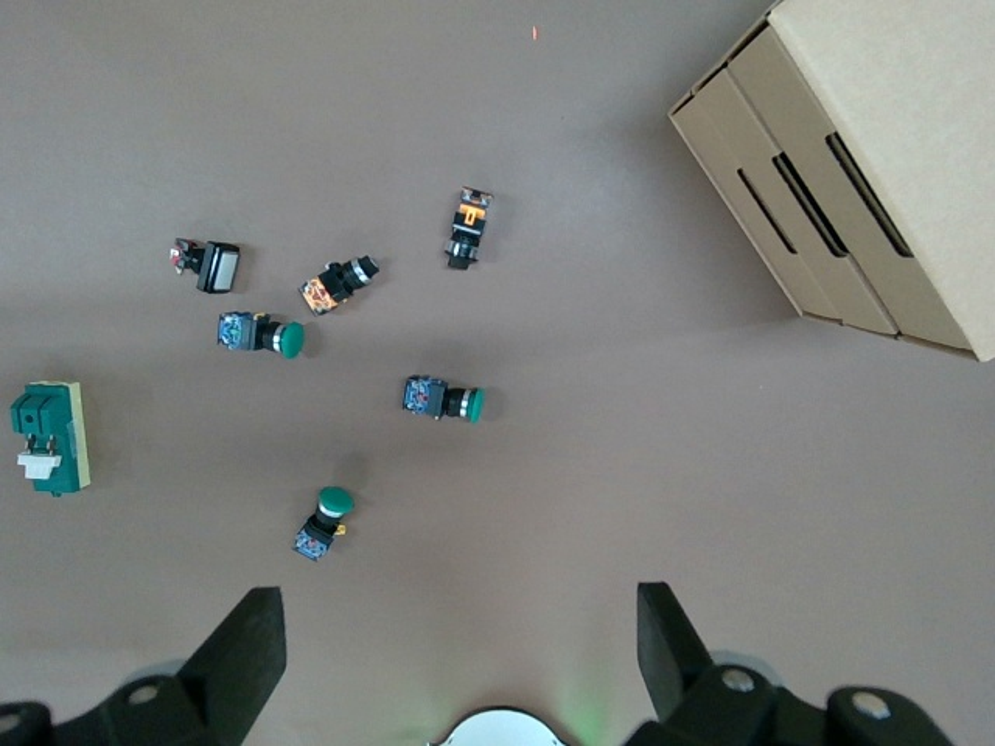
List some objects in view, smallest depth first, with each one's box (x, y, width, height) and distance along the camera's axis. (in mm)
- beige drawer cabinet: [670, 0, 325, 361], 334 mm
- green push button switch: [278, 322, 27, 37], 601 mm
- green push button switch: [466, 389, 19, 34], 607 mm
- teal electrical component: [11, 381, 79, 115], 610 mm
- green push button switch: [319, 486, 35, 32], 637 mm

